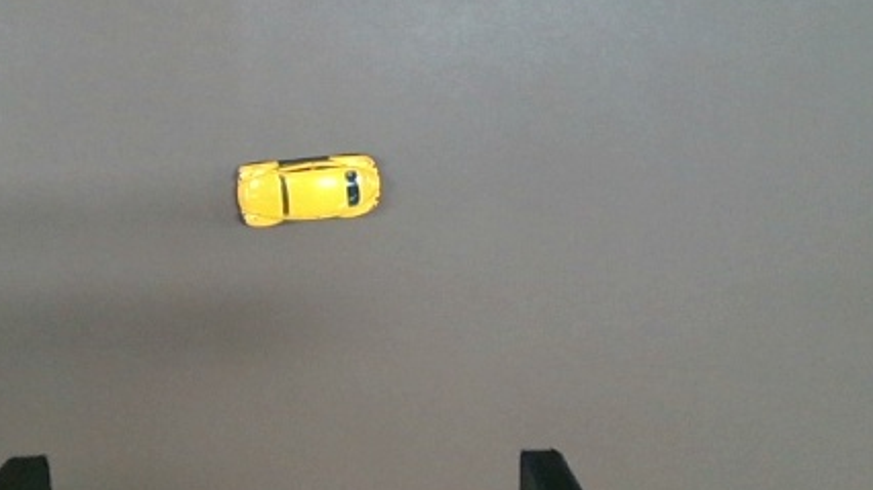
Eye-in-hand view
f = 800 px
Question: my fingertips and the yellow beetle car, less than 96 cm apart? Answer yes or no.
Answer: yes

